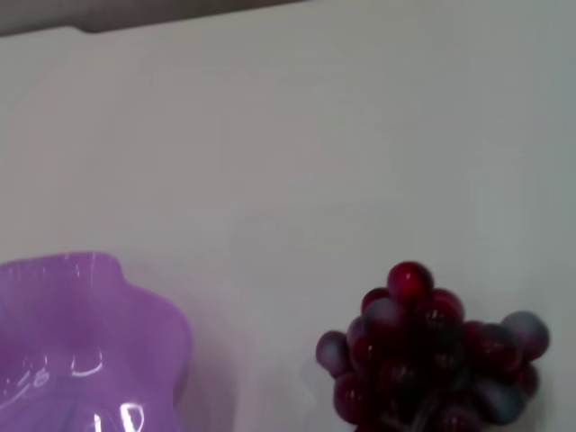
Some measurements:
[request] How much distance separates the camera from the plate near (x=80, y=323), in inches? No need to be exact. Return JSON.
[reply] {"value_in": 12}
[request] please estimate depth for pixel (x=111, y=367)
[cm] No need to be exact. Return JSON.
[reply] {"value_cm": 31}
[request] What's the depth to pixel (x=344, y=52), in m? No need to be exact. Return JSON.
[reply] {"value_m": 0.46}
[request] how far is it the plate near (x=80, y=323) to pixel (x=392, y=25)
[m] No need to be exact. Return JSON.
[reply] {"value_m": 0.34}
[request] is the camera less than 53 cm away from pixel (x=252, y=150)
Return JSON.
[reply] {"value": true}
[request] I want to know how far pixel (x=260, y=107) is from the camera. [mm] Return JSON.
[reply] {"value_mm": 445}
